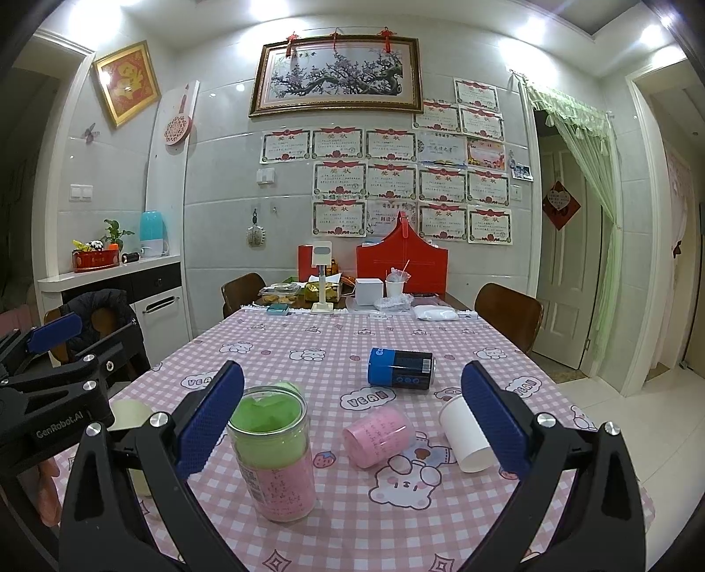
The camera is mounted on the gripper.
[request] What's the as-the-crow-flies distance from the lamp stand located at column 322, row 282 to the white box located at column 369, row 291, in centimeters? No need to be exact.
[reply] 19 cm.
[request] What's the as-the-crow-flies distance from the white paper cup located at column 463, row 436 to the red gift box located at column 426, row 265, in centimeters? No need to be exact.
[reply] 98 cm.
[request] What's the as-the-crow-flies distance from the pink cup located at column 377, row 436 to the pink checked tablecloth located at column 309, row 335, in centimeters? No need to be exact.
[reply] 45 cm.
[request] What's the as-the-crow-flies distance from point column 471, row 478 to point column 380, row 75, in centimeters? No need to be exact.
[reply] 169 cm.
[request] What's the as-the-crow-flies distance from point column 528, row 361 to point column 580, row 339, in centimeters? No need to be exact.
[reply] 185 cm.
